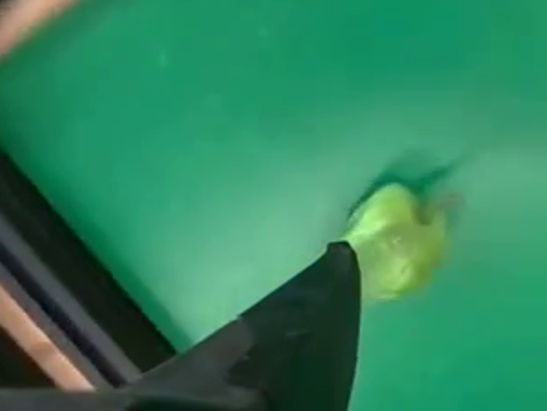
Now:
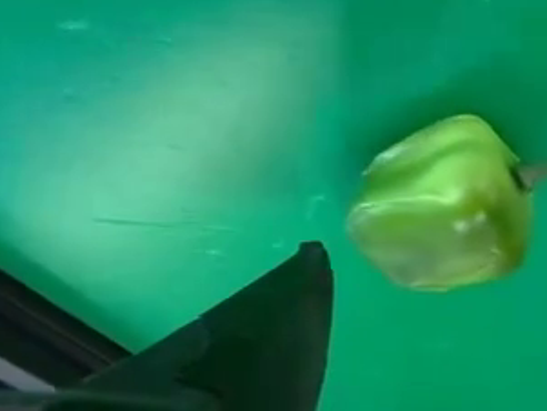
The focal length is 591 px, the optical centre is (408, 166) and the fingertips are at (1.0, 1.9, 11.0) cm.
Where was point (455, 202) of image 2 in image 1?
[378, 234]
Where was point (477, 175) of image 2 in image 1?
[390, 216]
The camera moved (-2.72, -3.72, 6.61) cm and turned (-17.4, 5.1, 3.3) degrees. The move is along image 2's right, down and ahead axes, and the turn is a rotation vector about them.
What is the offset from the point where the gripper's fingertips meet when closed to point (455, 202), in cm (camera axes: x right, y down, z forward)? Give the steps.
In image 1: (378, 234)
Lens distortion: small
Corrected for the turn = (378, 234) rotated by (17.4, -5.1, -3.3) degrees = (323, 56)
Shift in y = 56 − 202 = -146 px
Pixels from centre = 56 − 166 = -110 px
Depth = (focal length × move down − pixels from centre × move ahead) / shift = (591 × (-3.72) − (-110) × 6.61) / (-146) = (-2198.52 − (-727.1)) / (-146) = -1471.42 / (-146) = 10.1 cm
Right of the camera = (x − centre x) × depth / focal length = (455 − 408) × 10.1 / 591 = 0.8 cm
Down from the camera = (y − centre y) × depth / focal length = (202 − 166) × 10.1 / 591 = 0.6 cm
From the fingertips = (right, down, depth) − fingertips = (0.8, 0.6, 10.1) − (1.0, 1.9, 11.0) = (-0.2, -1.3, -0.9) cm
Between the fingers? maybe
